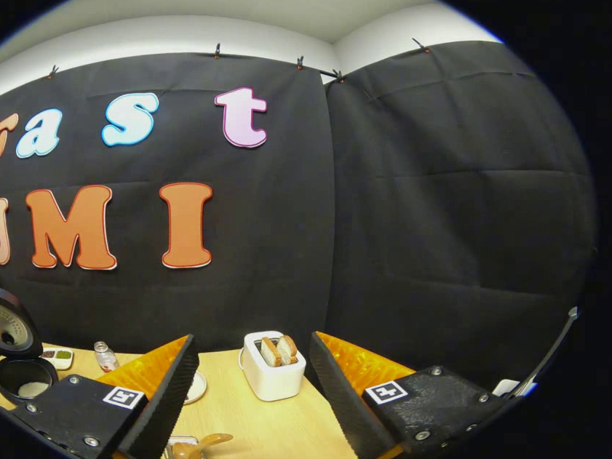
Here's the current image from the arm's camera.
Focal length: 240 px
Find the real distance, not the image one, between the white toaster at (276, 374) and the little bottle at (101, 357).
~46.5 cm.
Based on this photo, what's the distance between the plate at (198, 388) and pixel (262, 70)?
~130.2 cm.
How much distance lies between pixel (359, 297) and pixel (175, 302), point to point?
~65.7 cm.
